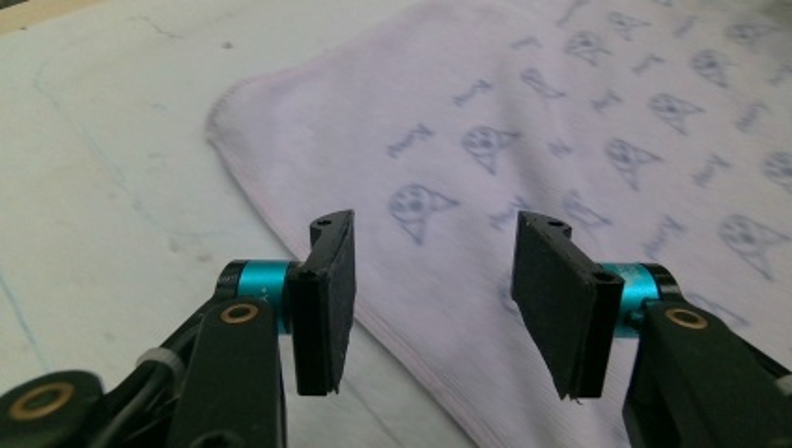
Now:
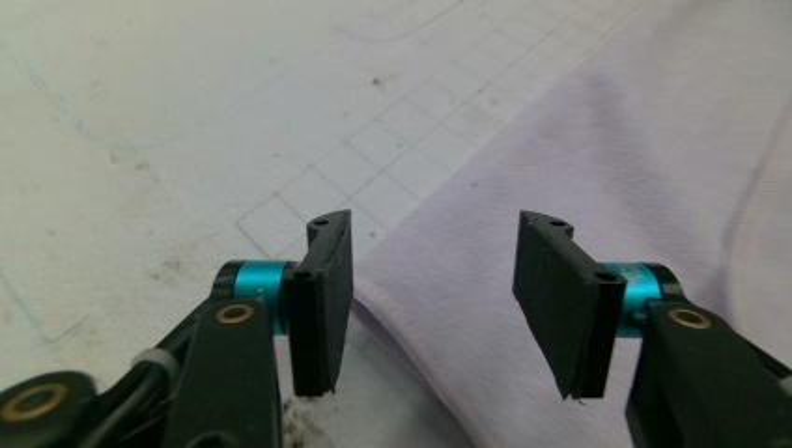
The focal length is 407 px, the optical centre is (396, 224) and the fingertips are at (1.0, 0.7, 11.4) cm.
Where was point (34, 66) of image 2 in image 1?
[91, 130]
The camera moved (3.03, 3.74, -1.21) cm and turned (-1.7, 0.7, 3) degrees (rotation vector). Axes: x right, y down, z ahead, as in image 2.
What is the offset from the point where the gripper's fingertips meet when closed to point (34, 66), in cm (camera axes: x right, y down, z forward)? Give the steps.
In image 1: (91, 130)
Lens distortion: small
Corrected for the turn = (91, 130) rotated by (1.7, -0.7, -3) degrees = (76, 133)
Shift in y = 133 - 66 = 67 px
Pixels from centre = 133 - 224 = -91 px
Depth = (focal length * move down - pixels from centre * move ahead) / shift = (407 * 3.74 - (-91) * (-1.21)) / 67 = (1522.18 - 110.11) / 67 = 1412.07 / 67 = 21.1 cm
Right of the camera ≈ -19.0 cm
Down from the camera ≈ -8.2 cm
Offset = (right, down, depth) - fingertips = (-19.0, -8.2, 21.1) - (1.0, 0.7, 11.4) = (-20.0, -8.9, 9.7) cm
Would the fingertips close on that exact spot? no
